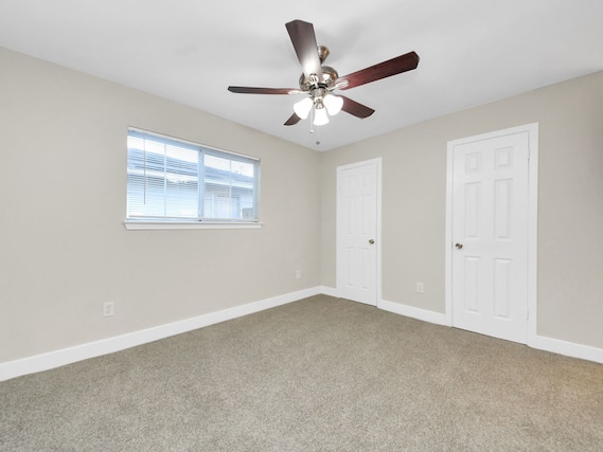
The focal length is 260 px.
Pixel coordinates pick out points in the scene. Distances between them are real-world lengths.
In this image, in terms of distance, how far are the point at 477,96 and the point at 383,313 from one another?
2567 mm

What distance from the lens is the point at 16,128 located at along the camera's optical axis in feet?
6.08

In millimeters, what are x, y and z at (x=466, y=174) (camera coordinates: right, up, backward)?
(1758, 553, -2823)

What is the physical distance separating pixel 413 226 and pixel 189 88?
2.85m

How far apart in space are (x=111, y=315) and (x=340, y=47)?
2839mm

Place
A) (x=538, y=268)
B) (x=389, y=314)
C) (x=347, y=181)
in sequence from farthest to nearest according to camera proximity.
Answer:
1. (x=347, y=181)
2. (x=389, y=314)
3. (x=538, y=268)

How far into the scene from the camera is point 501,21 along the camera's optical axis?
1.63 m

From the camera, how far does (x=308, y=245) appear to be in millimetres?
4093

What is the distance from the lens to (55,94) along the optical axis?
201 cm

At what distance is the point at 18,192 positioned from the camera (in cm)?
186

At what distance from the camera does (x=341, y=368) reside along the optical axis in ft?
6.67

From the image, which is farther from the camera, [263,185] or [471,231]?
[263,185]

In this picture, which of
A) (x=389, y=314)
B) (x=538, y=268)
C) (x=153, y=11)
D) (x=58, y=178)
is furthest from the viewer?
(x=389, y=314)

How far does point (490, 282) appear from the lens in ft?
8.77

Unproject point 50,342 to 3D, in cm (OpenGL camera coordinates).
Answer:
(-194, -90, -198)

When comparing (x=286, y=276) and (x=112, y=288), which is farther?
(x=286, y=276)

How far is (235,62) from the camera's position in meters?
2.01

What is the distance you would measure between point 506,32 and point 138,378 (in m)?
3.44

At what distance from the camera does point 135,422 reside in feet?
4.72

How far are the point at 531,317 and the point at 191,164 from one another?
364cm

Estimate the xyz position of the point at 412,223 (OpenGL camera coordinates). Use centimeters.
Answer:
(137, 3, -325)

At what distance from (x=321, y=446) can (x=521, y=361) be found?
1.90 meters
